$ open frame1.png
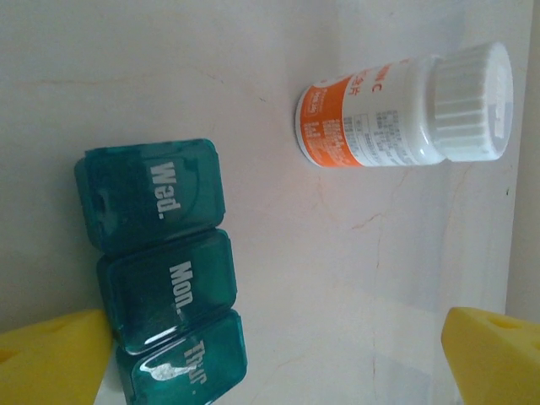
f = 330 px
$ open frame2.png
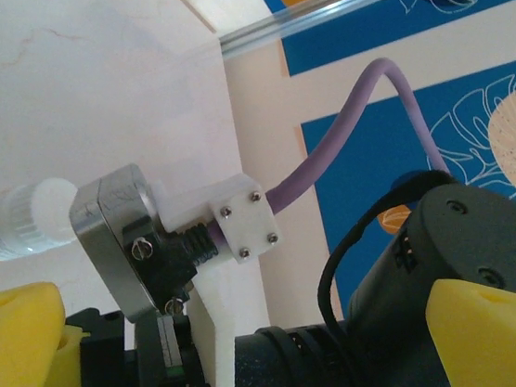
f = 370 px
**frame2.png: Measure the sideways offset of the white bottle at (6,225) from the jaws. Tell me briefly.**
Roughly 5.3 inches to the left.

